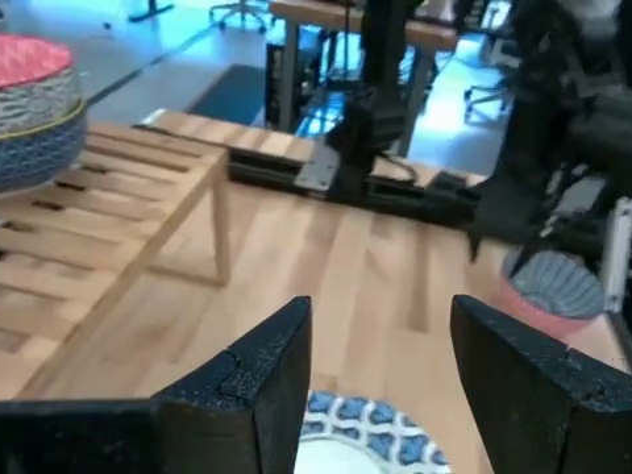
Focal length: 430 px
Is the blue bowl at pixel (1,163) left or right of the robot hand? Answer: left
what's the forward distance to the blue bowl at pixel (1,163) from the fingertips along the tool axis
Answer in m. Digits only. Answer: 0.180
